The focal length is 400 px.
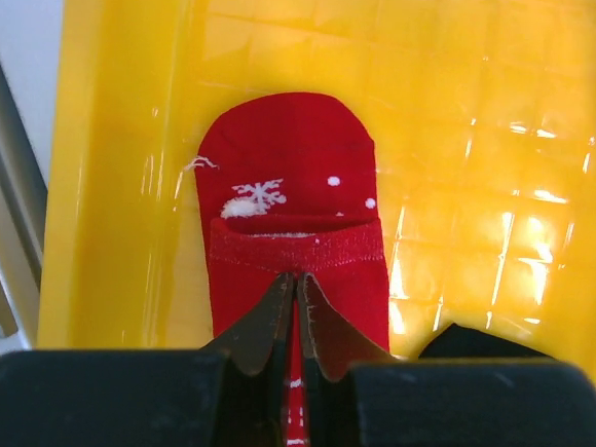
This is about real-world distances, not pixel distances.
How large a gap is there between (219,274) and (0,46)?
0.14m

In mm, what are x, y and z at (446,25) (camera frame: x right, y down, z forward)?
(63, -84, 172)

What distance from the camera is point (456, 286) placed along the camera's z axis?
0.18 m

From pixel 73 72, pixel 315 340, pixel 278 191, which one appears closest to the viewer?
pixel 315 340

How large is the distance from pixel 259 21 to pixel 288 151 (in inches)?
2.31

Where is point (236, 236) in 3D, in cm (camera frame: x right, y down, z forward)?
(-2.4, 0.5, 16.0)

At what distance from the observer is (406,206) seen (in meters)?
0.18

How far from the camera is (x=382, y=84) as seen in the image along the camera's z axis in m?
0.17

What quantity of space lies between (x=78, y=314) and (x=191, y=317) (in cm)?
6.3

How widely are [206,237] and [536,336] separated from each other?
6.27 inches

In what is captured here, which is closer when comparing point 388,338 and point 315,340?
point 315,340

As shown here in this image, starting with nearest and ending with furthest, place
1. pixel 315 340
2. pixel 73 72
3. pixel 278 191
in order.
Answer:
pixel 315 340
pixel 73 72
pixel 278 191

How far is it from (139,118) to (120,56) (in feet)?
0.08

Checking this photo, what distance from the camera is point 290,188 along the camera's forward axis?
0.541ft

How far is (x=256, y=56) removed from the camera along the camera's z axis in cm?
17.4

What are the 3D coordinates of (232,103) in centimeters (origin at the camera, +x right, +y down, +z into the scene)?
(-2.8, -5.2, 17.5)

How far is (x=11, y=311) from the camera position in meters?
0.16

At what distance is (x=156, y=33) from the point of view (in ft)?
0.49

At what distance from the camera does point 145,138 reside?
156 millimetres

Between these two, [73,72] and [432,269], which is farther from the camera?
[432,269]

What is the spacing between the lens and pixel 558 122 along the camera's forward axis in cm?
17.6

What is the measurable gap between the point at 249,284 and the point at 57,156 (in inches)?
3.18

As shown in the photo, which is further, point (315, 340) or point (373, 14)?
point (373, 14)
